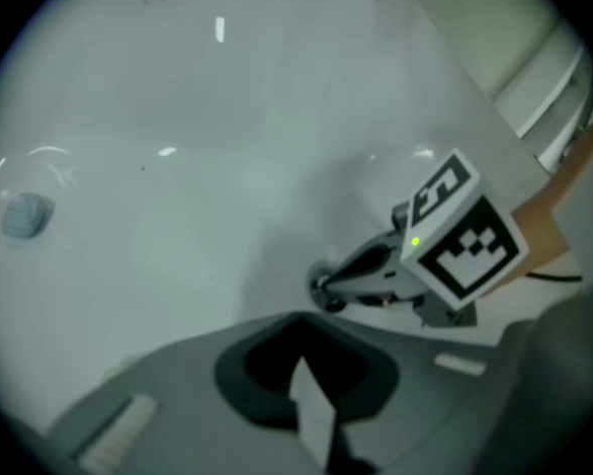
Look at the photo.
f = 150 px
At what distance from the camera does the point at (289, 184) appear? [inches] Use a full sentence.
The point at (289, 184) sits 9.0 inches from the camera.
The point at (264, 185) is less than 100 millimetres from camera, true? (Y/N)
N
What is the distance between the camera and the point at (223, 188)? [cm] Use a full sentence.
The point at (223, 188) has a depth from the camera of 20.6 centimetres.
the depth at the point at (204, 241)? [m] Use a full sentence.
The point at (204, 241) has a depth from the camera of 0.184 metres.
